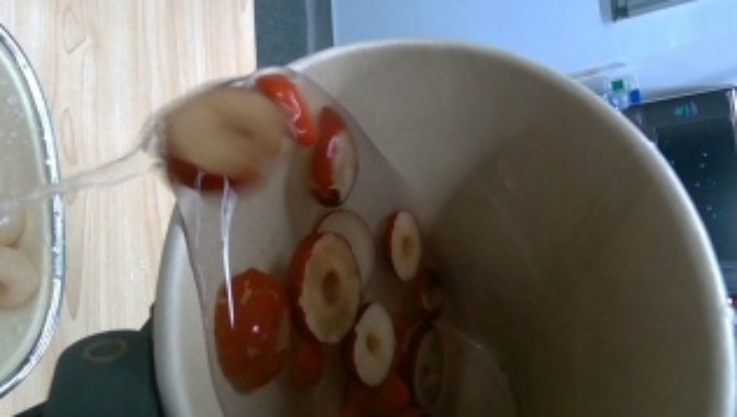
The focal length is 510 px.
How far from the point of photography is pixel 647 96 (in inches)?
62.41

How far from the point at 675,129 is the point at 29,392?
179.2cm

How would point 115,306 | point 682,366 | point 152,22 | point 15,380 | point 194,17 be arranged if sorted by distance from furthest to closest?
point 194,17 > point 152,22 > point 115,306 > point 15,380 > point 682,366

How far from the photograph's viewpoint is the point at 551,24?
1.370 metres

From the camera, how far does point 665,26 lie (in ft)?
4.095

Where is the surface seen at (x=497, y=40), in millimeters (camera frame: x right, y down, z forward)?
(365, -473, 1437)

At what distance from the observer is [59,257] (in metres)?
0.180

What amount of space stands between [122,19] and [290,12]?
1.359 meters

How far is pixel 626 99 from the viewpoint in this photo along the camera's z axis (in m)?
1.493

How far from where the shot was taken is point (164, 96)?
393mm

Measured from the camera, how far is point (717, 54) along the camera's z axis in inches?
51.17

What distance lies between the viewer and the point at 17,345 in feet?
0.551

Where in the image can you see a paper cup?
(523, 255)

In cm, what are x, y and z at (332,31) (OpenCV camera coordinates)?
(-12.1, -59.5, 171.0)

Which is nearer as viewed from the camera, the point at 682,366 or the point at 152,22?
the point at 682,366

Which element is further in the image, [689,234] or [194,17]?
[194,17]

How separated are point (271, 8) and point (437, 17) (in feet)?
1.653

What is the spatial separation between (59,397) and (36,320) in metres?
0.138
